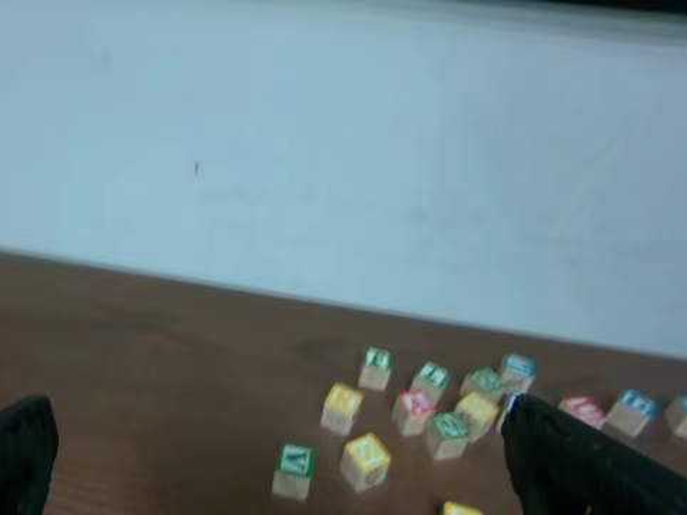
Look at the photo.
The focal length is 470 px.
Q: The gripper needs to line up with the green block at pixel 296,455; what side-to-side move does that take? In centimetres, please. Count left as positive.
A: -1.7
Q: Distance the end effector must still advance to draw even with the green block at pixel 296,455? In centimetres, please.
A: 21.2
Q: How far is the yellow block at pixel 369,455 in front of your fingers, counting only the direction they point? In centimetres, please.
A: 21.7
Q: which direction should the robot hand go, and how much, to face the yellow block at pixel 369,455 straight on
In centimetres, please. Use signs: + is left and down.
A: -8.1, 26.0
